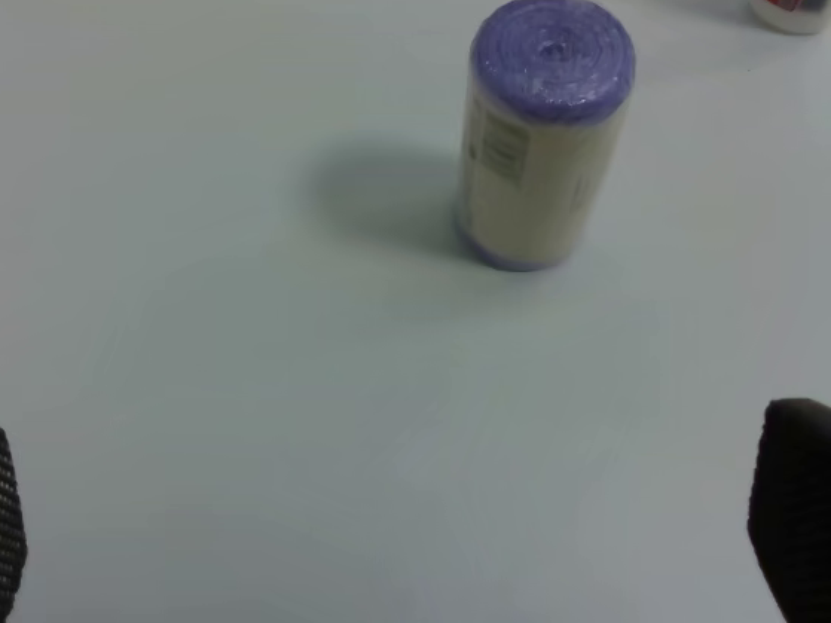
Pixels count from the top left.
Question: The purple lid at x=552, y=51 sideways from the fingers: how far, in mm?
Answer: 73 to the right

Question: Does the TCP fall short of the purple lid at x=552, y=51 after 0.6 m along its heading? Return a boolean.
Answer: false

